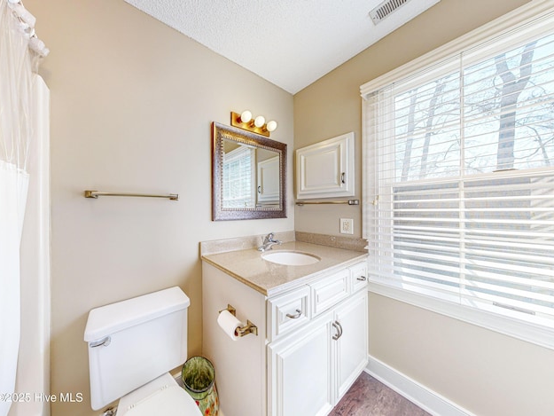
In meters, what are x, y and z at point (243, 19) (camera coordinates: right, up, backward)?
(-0.21, 1.19, -1.21)

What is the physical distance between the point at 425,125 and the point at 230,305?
5.12ft

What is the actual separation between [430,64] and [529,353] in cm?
156

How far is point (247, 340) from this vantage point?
906 millimetres

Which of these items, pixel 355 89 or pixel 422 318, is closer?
pixel 422 318

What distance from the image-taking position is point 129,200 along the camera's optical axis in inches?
43.8

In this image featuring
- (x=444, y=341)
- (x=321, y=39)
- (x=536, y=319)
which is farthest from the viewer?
(x=321, y=39)

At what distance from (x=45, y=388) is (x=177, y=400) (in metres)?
0.59

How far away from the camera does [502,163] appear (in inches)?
36.9

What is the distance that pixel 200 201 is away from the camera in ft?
4.51

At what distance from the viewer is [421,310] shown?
1.20 m

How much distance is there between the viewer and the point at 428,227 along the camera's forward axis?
45.3 inches

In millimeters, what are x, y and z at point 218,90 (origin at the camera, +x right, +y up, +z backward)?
(-443, 888, -1469)

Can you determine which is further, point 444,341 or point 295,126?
point 295,126

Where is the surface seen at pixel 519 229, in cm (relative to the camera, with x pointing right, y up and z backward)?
(114, -10, -90)

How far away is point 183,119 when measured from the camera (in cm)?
130

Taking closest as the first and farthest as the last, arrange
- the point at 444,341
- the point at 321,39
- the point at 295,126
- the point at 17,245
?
the point at 17,245, the point at 444,341, the point at 321,39, the point at 295,126

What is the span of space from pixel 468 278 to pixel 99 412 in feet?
6.83

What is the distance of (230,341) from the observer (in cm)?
103

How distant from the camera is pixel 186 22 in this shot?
1.23 m

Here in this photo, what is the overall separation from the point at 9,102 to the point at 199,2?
1.04m

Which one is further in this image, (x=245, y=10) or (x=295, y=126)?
(x=295, y=126)

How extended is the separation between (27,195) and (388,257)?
1899 millimetres
